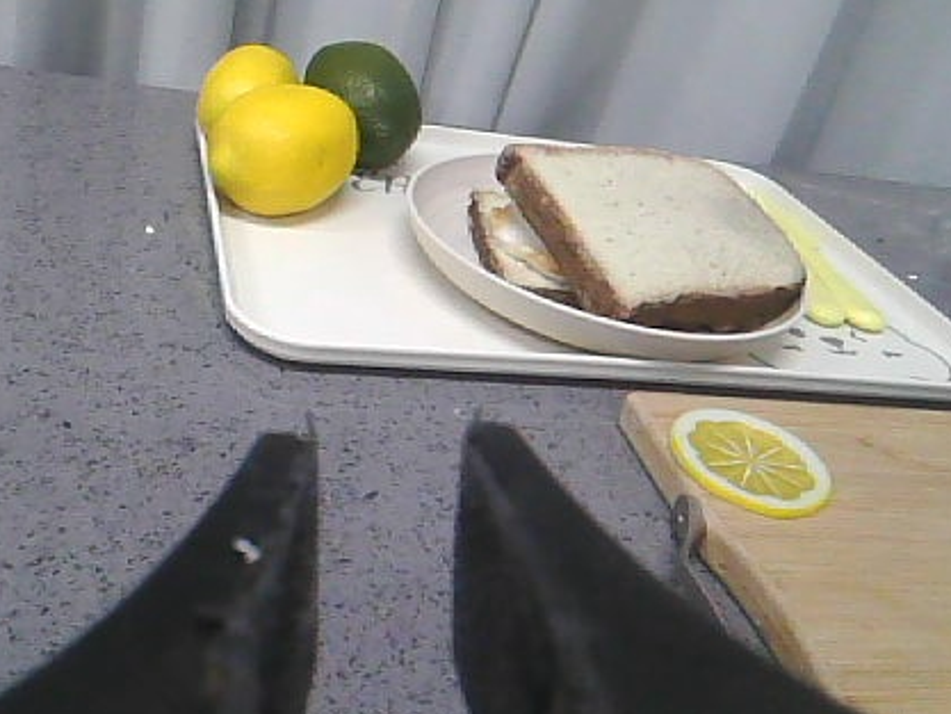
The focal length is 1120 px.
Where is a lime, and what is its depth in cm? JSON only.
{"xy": [363, 74], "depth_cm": 60.8}
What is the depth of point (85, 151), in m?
0.588
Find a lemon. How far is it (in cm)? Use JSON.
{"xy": [281, 147], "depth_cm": 52.9}
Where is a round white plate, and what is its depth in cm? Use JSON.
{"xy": [439, 192], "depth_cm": 61.2}
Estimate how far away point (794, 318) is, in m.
0.505
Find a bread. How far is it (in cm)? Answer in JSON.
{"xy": [657, 238], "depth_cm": 51.5}
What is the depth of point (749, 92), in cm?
80.9
